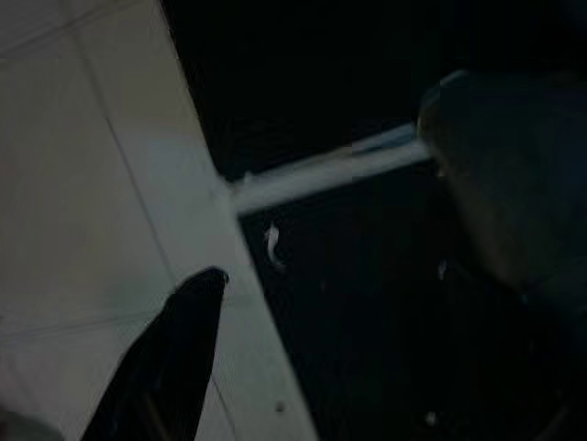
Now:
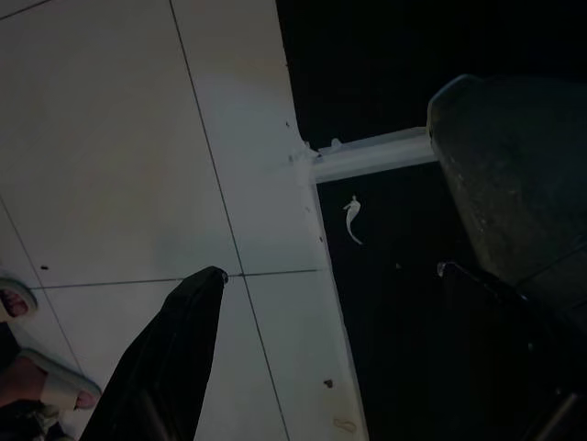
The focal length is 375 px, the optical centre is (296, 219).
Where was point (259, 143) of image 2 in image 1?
[180, 183]
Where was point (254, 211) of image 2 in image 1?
[185, 248]
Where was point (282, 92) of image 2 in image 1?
[194, 133]
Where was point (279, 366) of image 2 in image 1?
[230, 401]
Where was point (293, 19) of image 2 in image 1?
[195, 67]
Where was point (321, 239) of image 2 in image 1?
[250, 267]
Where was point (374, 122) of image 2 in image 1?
[279, 152]
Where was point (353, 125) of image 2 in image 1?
[261, 156]
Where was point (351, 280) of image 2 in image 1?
[284, 305]
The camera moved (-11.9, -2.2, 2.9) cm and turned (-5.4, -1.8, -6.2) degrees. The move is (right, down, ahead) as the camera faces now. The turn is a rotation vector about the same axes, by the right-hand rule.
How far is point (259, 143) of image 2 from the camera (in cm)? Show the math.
Match in image 1: (180, 183)
Lens distortion: small
Without the rotation = (180, 183) rotated by (5.4, 1.8, 6.2) degrees = (198, 136)
Parallax in x = 198 − 259 = -61 px
Pixels from centre = 198 − 296 = -98 px
Depth = (focal length × move right − pixels from centre × move ahead) ÷ parallax = (375 × (-11.9) − (-98) × 2.9) ÷ (-61) = (-4462.5 − (-284.2)) ÷ (-61) = -4178.3 ÷ (-61) = 68.5 cm
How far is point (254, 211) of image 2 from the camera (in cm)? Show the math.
Match in image 1: (185, 248)
Lens distortion: small
Without the rotation = (185, 248) rotated by (5.4, 1.8, 6.2) degrees = (197, 201)
Parallax in x = 197 − 254 = -57 px
Pixels from centre = 197 − 296 = -99 px
Depth = (focal length × move right − pixels from centre × move ahead) ÷ parallax = (375 × (-11.9) − (-99) × 2.9) ÷ (-57) = (-4462.5 − (-287.1)) ÷ (-57) = -4175.4 ÷ (-57) = 73.3 cm
